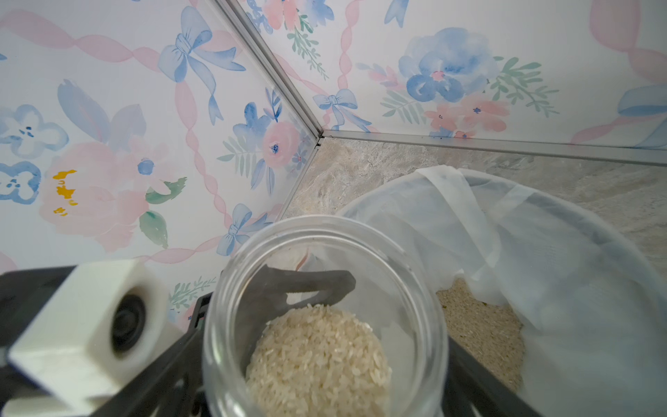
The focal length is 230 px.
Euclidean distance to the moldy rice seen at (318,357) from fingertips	0.012 m.
